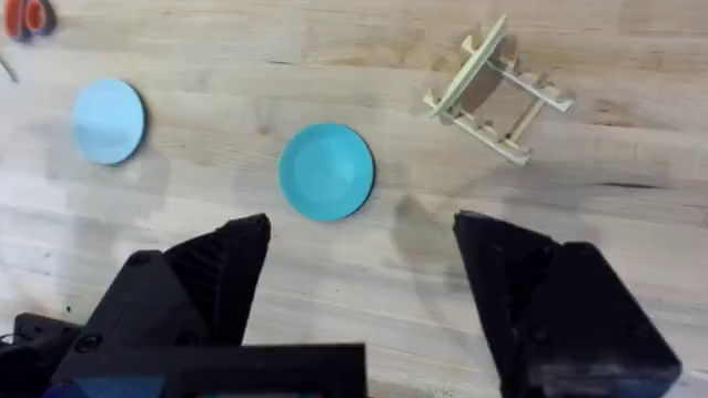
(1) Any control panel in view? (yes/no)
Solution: no
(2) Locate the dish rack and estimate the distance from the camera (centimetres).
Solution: (496, 94), 43.2 centimeters
